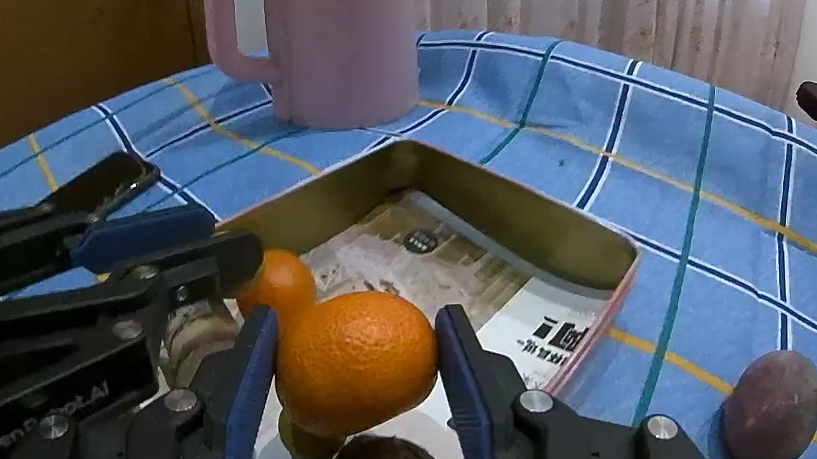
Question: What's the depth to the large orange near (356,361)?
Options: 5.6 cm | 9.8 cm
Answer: 9.8 cm

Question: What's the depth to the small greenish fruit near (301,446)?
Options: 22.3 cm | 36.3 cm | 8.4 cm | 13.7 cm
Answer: 13.7 cm

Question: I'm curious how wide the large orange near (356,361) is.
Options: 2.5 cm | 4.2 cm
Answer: 4.2 cm

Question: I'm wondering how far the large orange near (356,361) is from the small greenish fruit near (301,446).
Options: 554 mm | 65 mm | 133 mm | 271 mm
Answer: 65 mm

